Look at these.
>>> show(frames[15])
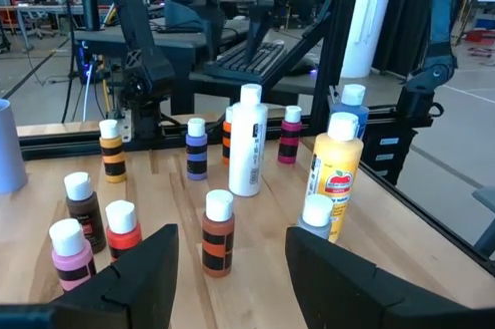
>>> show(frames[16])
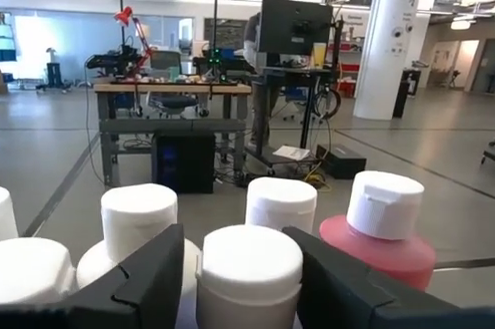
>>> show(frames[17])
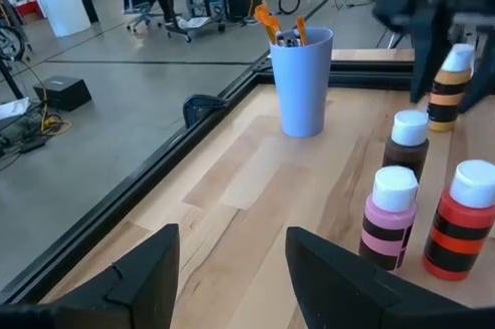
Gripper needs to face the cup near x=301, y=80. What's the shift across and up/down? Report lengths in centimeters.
10.9 cm right, 3.8 cm up
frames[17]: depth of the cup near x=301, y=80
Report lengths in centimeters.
roughly 40.0 cm
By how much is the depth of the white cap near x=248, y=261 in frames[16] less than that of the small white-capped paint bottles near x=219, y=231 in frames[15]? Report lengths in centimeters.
24.5 cm
